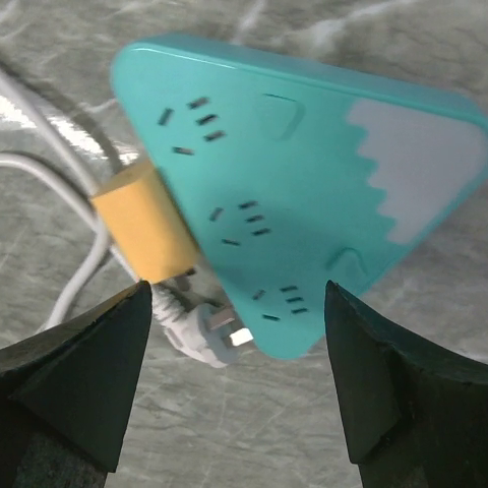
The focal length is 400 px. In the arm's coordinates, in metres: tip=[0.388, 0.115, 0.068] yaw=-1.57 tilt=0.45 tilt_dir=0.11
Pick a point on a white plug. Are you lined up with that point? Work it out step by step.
White plug: pixel (211, 331)
Spot straight below the gripper: (240, 262)
Gap right in the picture ≈ -0.016 m
Gap up in the picture ≈ -0.043 m
Picture right, in the arm's axes = (cos(yaw), sin(yaw)) = (cos(-1.57), sin(-1.57)) = (0.001, -1.000)
Picture up, in the arm's axes = (-sin(yaw), cos(yaw)) = (1.000, 0.001)
Move = gap right * picture right + gap up * picture up = -0.016 * (0.001, -1.000) + (-0.043) * (1.000, 0.001) = (-0.043, 0.016) m
Goal = tip + move = (0.388, 0.115) + (-0.043, 0.016) = (0.345, 0.131) m
Distance to move = sqrt((-0.043)^2 + 0.016^2) = 0.046 m
Lined up (within 0.02 m)? 0.046 >= 0.02, so no
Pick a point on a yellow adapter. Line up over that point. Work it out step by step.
Yellow adapter: pixel (142, 221)
Spot straight below the gripper: (240, 262)
Gap right in the picture ≈ -0.037 m
Gap up in the picture ≈ 0.023 m
Picture right, in the arm's axes = (cos(yaw), sin(yaw)) = (cos(-1.57), sin(-1.57)) = (0.001, -1.000)
Picture up, in the arm's axes = (-sin(yaw), cos(yaw)) = (1.000, 0.001)
Move = gap right * picture right + gap up * picture up = -0.037 * (0.001, -1.000) + 0.023 * (1.000, 0.001) = (0.023, 0.037) m
Goal = tip + move = (0.388, 0.115) + (0.023, 0.037) = (0.411, 0.152) m
Distance to move = sqrt(0.023^2 + 0.037^2) = 0.044 m
Lined up already (within 0.02 m)? 0.044 >= 0.02, so no
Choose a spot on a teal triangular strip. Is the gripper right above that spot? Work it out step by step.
Teal triangular strip: pixel (324, 173)
Spot straight below the gripper: (240, 262)
Gap right in the picture ≈ 0.031 m
Gap up in the picture ≈ 0.041 m
Picture right, in the arm's axes = (cos(yaw), sin(yaw)) = (cos(-1.57), sin(-1.57)) = (0.001, -1.000)
Picture up, in the arm's axes = (-sin(yaw), cos(yaw)) = (1.000, 0.001)
Move = gap right * picture right + gap up * picture up = 0.031 * (0.001, -1.000) + 0.041 * (1.000, 0.001) = (0.041, -0.031) m
Goal = tip + move = (0.388, 0.115) + (0.041, -0.031) = (0.429, 0.084) m
Distance to move = sqrt(0.041^2 + (-0.031)^2) = 0.051 m
Lined up (within 0.02 m)? 0.051 >= 0.02, so no
